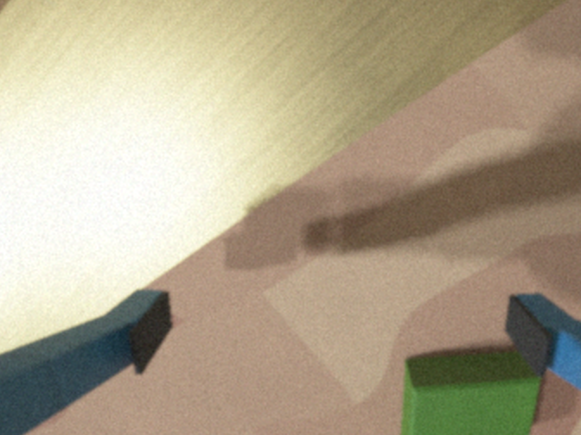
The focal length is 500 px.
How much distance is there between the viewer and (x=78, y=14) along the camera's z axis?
142 millimetres

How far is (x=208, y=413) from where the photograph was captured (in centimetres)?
16.8

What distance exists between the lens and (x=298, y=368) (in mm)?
160

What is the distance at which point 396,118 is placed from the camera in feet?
0.459

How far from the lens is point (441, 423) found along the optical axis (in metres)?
0.138

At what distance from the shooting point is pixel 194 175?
0.149 meters
